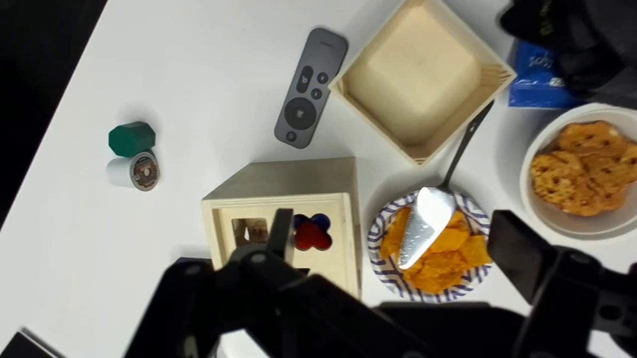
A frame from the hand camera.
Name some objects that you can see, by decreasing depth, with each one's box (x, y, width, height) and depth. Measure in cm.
1. orange chip: [403, 256, 22, 24], 46.7 cm
2. patterned bowl: [367, 191, 125, 112], 46.6 cm
3. orange chip: [413, 271, 50, 23], 46.4 cm
4. orange chip: [419, 251, 51, 25], 45.5 cm
5. orange chip: [427, 228, 42, 26], 44.5 cm
6. orange chip: [446, 210, 23, 22], 44.4 cm
7. silver cake server: [398, 101, 95, 169], 42.7 cm
8. gray remote control: [274, 28, 74, 121], 42.1 cm
9. square wooden box: [329, 0, 187, 164], 41.7 cm
10. brown cookie: [532, 173, 43, 32], 40.9 cm
11. white bowl: [520, 103, 117, 137], 40.3 cm
12. brown cookie: [560, 177, 42, 40], 40.2 cm
13. brown cookie: [589, 179, 38, 32], 40.0 cm
14. brown cookie: [557, 121, 71, 36], 39.0 cm
15. brown cookie: [582, 155, 49, 32], 39.0 cm
16. brown cookie: [551, 151, 33, 25], 38.9 cm
17. blue snack packet: [509, 41, 75, 68], 38.7 cm
18. square wooden box: [202, 158, 159, 139], 34.9 cm

